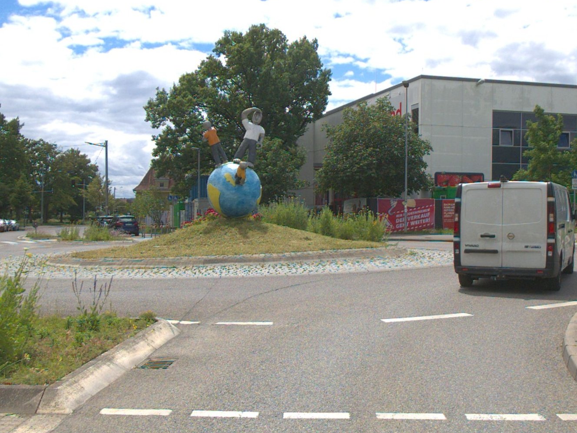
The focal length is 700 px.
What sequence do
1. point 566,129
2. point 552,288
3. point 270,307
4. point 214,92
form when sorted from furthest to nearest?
point 214,92 → point 566,129 → point 552,288 → point 270,307

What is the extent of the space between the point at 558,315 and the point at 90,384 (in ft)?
21.8

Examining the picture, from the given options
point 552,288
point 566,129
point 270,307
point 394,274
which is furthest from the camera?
point 566,129

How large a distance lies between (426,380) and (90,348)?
3.28 metres

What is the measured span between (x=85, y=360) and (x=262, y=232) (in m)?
15.0

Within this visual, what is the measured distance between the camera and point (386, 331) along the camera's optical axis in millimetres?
8780

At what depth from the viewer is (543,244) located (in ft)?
38.6

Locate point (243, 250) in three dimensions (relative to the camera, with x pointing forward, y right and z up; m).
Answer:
(18.99, -1.23, -0.88)

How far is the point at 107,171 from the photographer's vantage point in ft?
233

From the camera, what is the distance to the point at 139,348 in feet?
24.3

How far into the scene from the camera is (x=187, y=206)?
73.2 metres

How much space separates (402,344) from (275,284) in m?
6.02

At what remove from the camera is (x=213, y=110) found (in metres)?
59.0

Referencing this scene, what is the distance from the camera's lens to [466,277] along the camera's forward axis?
42.9ft

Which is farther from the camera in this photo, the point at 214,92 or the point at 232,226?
the point at 214,92

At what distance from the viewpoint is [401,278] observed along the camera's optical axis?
1467 cm

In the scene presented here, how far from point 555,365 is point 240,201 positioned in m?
16.9

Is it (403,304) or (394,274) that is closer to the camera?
(403,304)

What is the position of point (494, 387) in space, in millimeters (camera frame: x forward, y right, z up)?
(6090, 1790, -1413)

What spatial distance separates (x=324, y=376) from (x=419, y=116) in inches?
1725

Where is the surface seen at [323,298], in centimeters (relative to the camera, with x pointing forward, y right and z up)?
(1180, 58, -132)

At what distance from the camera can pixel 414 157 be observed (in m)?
41.2
